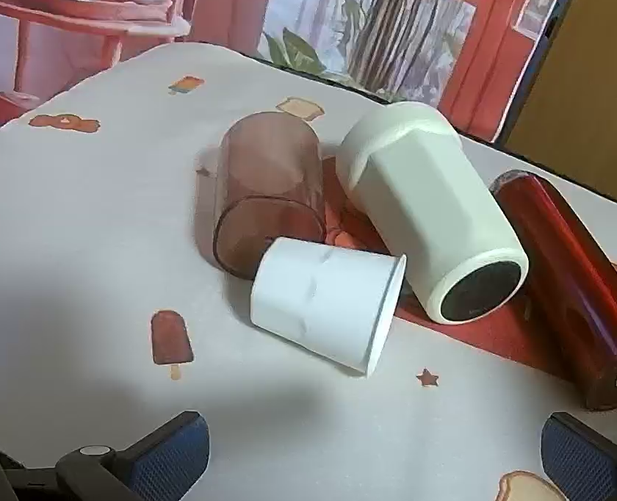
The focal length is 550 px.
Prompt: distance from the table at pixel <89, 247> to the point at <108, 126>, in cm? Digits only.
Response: 15.4

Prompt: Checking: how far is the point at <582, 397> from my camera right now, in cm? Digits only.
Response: 29.9

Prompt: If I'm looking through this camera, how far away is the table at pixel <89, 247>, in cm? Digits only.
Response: 31.1

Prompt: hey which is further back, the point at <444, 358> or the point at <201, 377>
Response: point at <444, 358>

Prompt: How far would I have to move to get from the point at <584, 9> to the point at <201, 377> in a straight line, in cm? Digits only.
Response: 68.1

